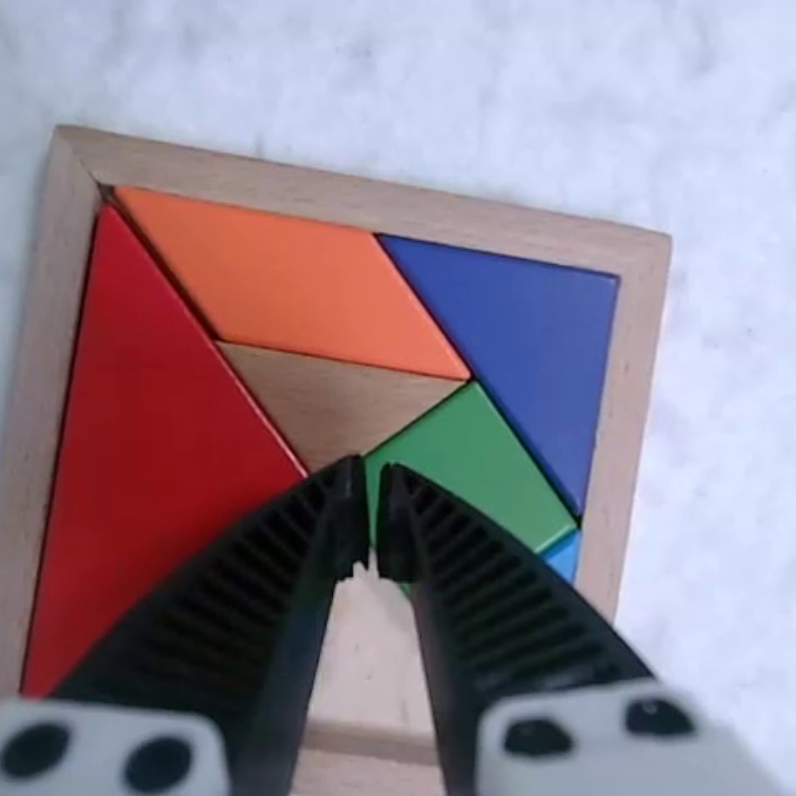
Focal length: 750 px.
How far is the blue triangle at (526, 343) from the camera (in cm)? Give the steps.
Actual size ≈ 3.3 cm
Endpoints: (476, 379), (617, 279)
Size in pixels = √((617 − 476)² + (379 − 279)²) = 173 px
Depth = focal length × actual size / size in pixels = 750 × 3.3 / 173 = 14.3 cm
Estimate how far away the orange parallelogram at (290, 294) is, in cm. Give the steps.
Actual size ≈ 2.5 cm
Endpoints: (280, 350), (304, 219)
Size in pixels = √((304 − 280)² + (350 − 219)²) = 133 px
Depth = focal length × actual size / size in pixels = 750 × 2.5 / 133 = 14.1 cm
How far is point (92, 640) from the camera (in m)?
0.14
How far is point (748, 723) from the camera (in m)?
0.15
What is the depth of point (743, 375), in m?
0.15
